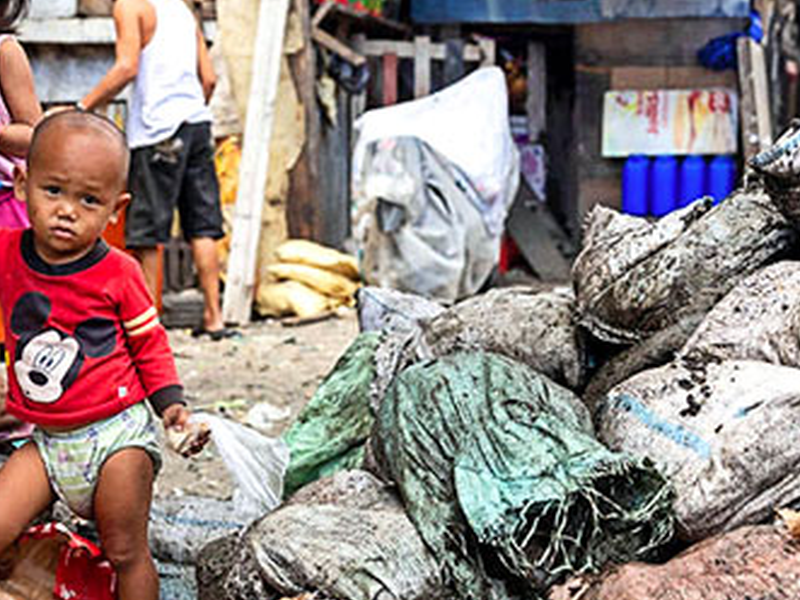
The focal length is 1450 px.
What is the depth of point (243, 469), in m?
3.840
